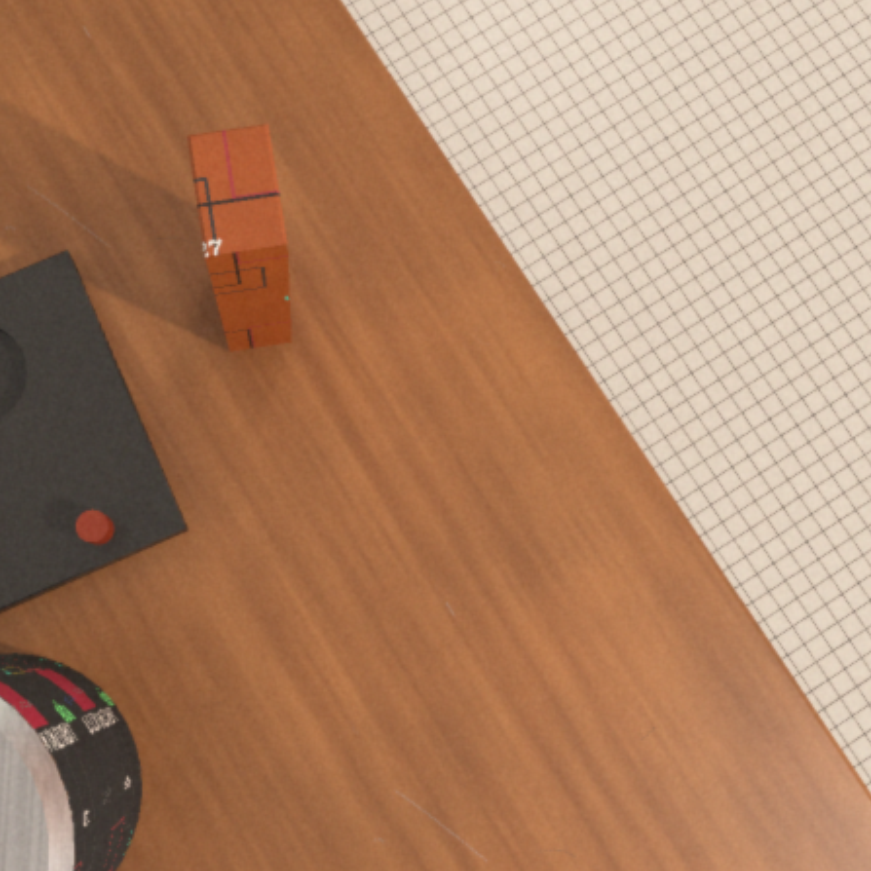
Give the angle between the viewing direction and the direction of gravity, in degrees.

11

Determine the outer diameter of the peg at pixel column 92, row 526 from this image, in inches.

0.3

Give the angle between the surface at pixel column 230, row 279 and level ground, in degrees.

90

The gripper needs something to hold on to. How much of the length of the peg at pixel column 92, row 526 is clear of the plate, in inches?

0.4

